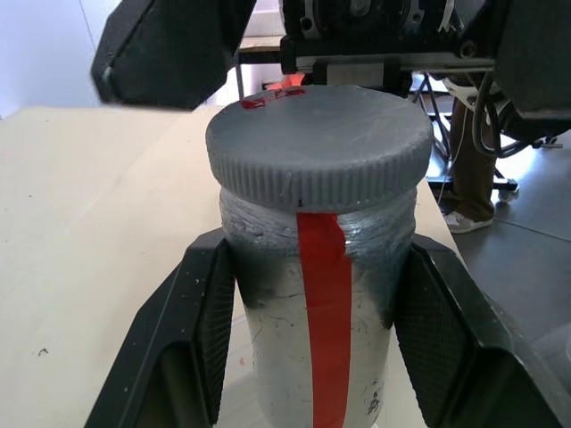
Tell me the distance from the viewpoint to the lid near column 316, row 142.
About 0.065 m.
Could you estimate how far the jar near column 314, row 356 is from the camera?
About 0.081 m.
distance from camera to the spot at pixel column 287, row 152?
About 0.063 m.
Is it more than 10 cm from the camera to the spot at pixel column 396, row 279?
No.
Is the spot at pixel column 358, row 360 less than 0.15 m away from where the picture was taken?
Yes.
